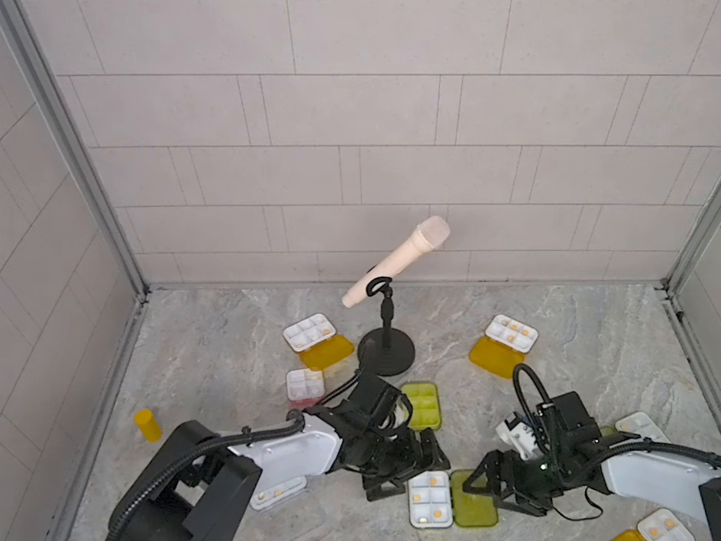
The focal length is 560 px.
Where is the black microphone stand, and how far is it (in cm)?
(387, 351), 109.9 cm
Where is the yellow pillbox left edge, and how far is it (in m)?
(153, 425), 0.987 m
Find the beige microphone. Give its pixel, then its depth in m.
(434, 232), 0.873 m
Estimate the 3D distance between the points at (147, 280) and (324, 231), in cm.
41.9
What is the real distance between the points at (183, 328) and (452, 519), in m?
0.65
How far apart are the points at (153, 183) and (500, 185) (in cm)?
66.8
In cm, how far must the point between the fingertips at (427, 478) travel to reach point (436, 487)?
4.0
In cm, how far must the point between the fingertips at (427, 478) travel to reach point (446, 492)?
4.5
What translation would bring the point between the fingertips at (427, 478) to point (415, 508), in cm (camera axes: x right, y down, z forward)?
-1.8, 4.8, 0.2
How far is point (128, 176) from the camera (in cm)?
104.7
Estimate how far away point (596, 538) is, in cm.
87.7
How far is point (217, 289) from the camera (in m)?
1.22
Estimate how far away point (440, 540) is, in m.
0.88
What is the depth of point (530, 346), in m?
1.11
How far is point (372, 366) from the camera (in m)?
1.09
